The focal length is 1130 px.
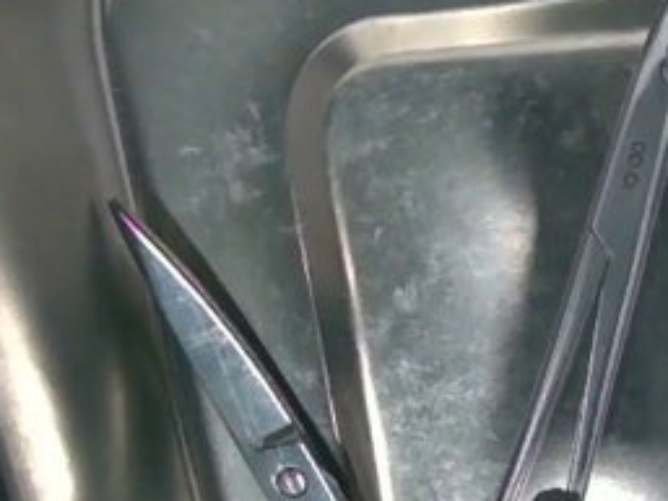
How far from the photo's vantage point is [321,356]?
174 millimetres

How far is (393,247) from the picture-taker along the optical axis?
16.8cm

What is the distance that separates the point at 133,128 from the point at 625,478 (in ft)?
0.29

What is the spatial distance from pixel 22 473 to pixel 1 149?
4.0 cm

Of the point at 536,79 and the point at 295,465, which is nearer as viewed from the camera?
the point at 536,79

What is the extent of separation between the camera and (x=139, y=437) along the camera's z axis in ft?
0.57

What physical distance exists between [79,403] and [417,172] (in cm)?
5.6

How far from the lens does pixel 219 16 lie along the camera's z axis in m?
0.17

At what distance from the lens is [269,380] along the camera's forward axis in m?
0.18

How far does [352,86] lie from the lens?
16.5 cm

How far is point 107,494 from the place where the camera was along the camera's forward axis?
0.17 meters

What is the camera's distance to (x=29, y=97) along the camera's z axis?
0.527 ft

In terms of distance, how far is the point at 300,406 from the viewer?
0.580 ft

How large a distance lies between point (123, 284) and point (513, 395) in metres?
0.06

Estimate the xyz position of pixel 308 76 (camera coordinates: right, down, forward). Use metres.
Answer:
(-0.003, -0.024, 0.166)

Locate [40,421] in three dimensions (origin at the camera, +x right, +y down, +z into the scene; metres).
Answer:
(-0.036, 0.022, 0.155)

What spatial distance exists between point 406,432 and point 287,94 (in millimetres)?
52

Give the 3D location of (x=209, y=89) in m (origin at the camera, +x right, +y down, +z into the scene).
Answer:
(-0.016, -0.022, 0.171)
